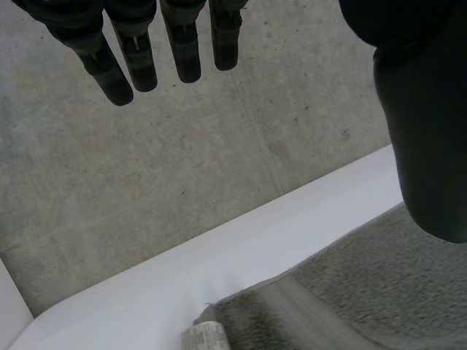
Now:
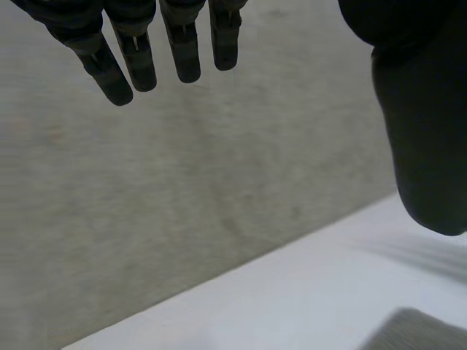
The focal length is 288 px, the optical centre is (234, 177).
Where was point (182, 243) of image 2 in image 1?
[232, 168]
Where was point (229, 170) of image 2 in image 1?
[272, 92]
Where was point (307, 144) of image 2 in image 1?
[351, 62]
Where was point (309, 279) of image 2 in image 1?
[369, 184]
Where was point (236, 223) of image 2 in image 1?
[284, 147]
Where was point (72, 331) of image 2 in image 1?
[136, 253]
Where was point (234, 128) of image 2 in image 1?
[274, 49]
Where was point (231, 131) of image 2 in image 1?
[271, 52]
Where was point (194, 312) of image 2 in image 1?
[251, 226]
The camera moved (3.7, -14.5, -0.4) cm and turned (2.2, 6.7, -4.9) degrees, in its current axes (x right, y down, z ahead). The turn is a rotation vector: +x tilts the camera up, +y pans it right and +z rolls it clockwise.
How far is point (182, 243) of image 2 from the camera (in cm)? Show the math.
Match in image 1: (232, 168)
Lens distortion: small
Corrected for the turn = (232, 168) rotated by (-2.2, -6.7, 4.9) degrees = (198, 177)
Disparity in y = 177 - 243 = -66 px
Pixels from centre = 177 - 177 = 0 px
Depth = (focal length * move down - pixels from centre * move ahead) / disparity = (288 * (-14.5) - 0 * (-0.4)) / (-66) = (-4176 - 0) / (-66) = -4176 / (-66) = 63.3 cm
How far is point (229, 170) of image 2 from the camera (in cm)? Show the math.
Match in image 1: (272, 92)
Lens distortion: small
Corrected for the turn = (272, 92) rotated by (-2.2, -6.7, 4.9) degrees = (244, 107)
Disparity in y = 107 - 170 = -63 px
Pixels from centre = 107 - 177 = -70 px
Depth = (focal length * move down - pixels from centre * move ahead) / disparity = (288 * (-14.5) - (-70) * (-0.4)) / (-63) = (-4176 - 28) / (-63) = -4204 / (-63) = 66.7 cm
